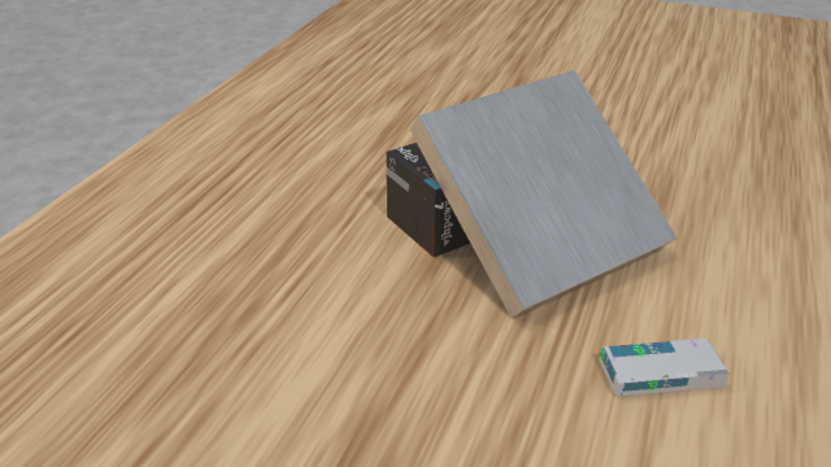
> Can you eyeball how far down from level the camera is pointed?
About 35°.
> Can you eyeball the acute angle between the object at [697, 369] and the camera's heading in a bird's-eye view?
About 83°.
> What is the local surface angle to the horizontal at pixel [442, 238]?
About 90°.
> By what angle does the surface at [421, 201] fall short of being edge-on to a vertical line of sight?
About 0°.
